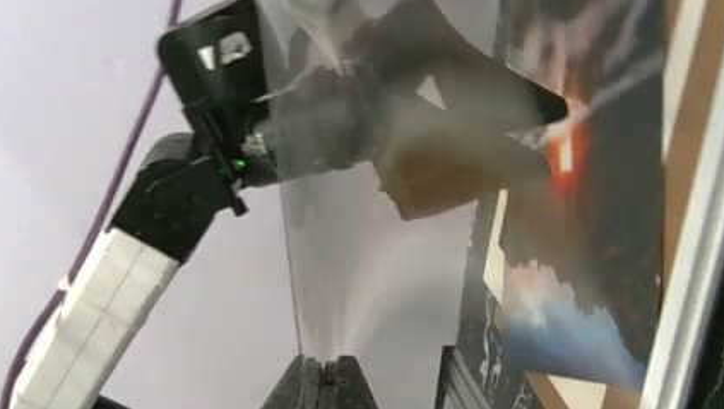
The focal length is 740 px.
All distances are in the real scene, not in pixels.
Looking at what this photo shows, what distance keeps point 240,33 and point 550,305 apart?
0.339 meters

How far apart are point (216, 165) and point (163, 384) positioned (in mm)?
519

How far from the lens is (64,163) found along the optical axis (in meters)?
0.848

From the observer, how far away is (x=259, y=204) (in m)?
0.876

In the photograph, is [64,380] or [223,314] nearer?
[64,380]

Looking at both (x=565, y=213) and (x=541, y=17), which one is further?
(x=541, y=17)

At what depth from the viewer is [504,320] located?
738mm

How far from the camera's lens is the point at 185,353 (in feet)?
2.964

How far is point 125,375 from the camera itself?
35.56 inches

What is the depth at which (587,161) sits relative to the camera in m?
0.576

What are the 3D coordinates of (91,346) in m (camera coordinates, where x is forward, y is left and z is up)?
(0.511, 0.189, -0.100)

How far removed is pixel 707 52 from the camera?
1.412 feet

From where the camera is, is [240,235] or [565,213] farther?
[240,235]

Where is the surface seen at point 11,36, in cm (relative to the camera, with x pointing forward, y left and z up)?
(81.7, 37.8, 17.9)

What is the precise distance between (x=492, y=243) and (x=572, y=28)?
0.253m

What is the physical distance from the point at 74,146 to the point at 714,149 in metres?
0.688

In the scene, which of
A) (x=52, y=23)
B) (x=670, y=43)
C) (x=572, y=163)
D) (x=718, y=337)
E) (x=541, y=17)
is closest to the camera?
(x=718, y=337)

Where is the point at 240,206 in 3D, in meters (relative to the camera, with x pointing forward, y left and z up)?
(0.491, 0.080, -0.002)

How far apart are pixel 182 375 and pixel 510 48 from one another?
1.785 ft

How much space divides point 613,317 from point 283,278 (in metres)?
0.474

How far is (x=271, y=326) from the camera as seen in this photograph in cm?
90.9

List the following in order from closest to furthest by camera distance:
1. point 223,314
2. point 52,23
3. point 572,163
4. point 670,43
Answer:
1. point 670,43
2. point 572,163
3. point 52,23
4. point 223,314

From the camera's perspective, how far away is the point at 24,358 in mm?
521
